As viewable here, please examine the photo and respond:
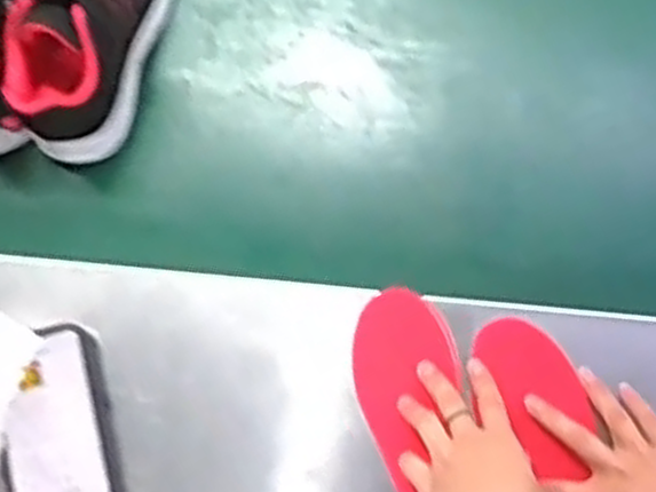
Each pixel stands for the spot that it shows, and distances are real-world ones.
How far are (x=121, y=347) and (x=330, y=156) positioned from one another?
0.22m

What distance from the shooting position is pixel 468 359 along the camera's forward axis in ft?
2.20

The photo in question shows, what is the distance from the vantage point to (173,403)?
2.341ft

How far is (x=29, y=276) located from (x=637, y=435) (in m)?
0.48

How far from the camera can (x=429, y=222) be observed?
29.11 inches

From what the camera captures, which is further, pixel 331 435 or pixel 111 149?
pixel 111 149

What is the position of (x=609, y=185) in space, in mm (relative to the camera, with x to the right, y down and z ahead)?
(233, -50, 722)

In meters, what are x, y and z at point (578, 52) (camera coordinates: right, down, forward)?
(0.214, -0.166, 0.753)

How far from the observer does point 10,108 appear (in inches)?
29.26

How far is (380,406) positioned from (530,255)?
0.564ft

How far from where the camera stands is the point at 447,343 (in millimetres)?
682

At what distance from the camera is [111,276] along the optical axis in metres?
0.73

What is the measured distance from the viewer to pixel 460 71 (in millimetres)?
757

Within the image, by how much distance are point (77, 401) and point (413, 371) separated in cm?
25.4

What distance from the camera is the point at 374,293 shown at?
2.343ft

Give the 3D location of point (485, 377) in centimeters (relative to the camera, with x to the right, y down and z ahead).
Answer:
(11.7, 9.7, 65.6)

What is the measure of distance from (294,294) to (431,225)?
12.3 cm

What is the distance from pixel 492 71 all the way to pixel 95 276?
0.36m

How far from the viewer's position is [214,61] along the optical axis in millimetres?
804

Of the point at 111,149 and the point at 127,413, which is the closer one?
the point at 127,413
